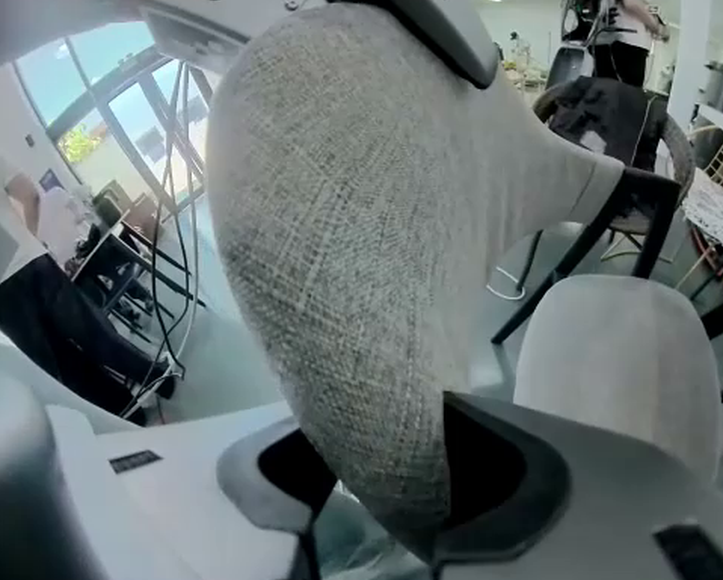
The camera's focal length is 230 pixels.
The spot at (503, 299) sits 75.7 centimeters from the camera.
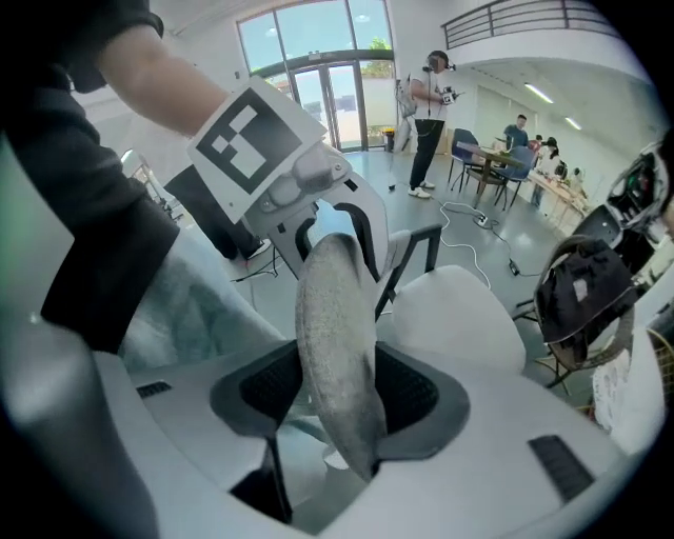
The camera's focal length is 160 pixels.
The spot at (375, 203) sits 13.4 centimeters from the camera.
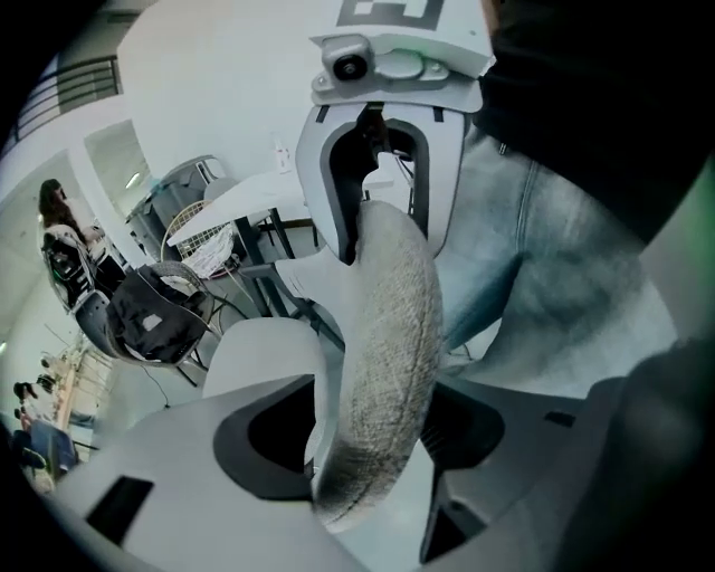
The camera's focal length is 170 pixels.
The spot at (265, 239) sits 181.7 centimeters from the camera.
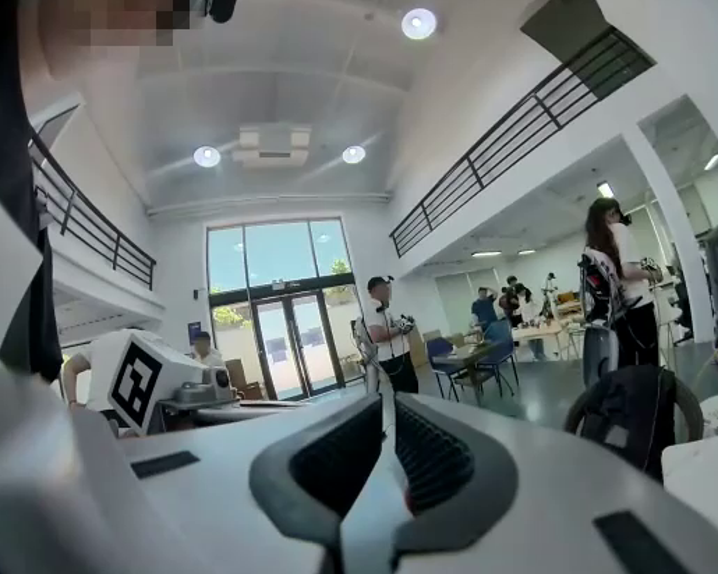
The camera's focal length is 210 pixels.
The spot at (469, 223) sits 330.5 centimeters from the camera.
